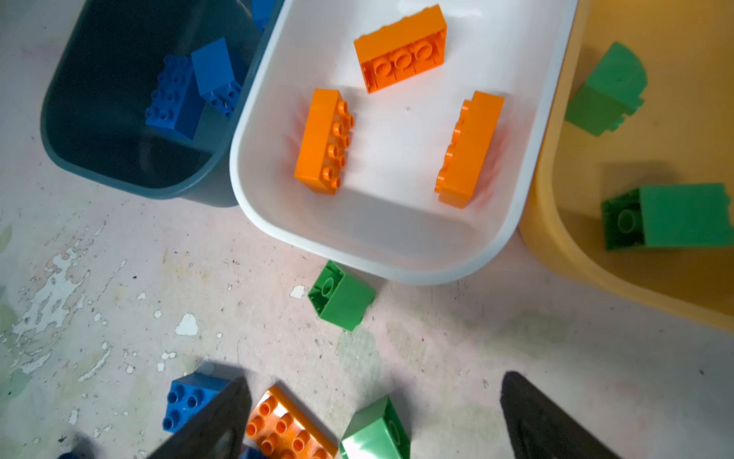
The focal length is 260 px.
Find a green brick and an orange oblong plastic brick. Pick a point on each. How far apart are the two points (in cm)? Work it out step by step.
Green brick: at (340, 295), depth ≈ 16.9 cm
Orange oblong plastic brick: at (401, 50), depth ≈ 18.6 cm
Offset in the image plane ≈ 16.7 cm
Depth offset = 18.6 − 16.9 = 1.7 cm
Total distance = √(offset in the image plane² + depth offset²) = √(16.7² + 1.7²) = 16.8 cm
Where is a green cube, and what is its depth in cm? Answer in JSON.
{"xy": [375, 437], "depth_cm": 15.0}
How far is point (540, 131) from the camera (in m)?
0.126
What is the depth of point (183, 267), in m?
0.224
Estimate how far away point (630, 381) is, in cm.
15.9
